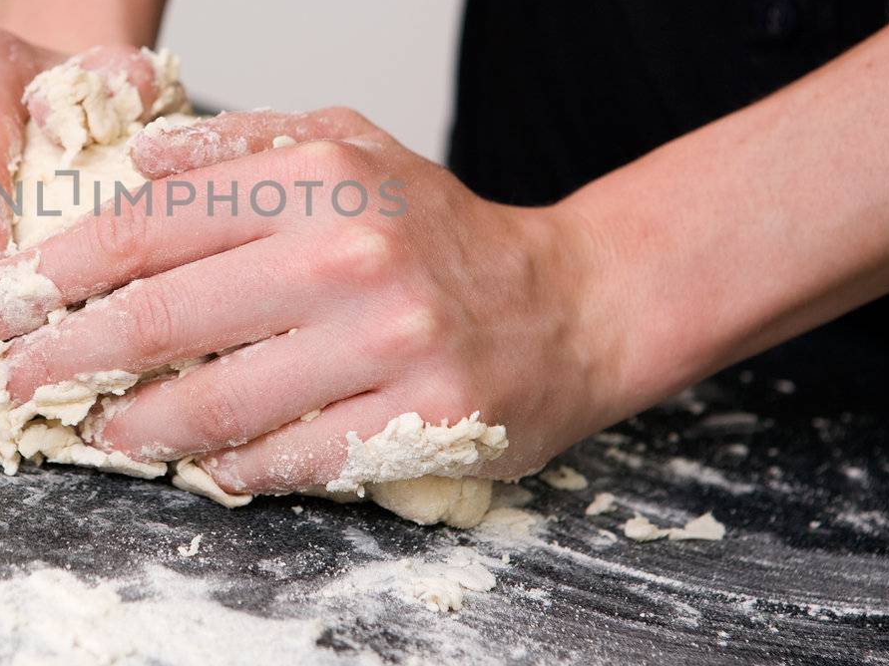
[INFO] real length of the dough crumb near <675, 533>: 2.7 centimetres
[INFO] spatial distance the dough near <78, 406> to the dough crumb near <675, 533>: 15.8 centimetres
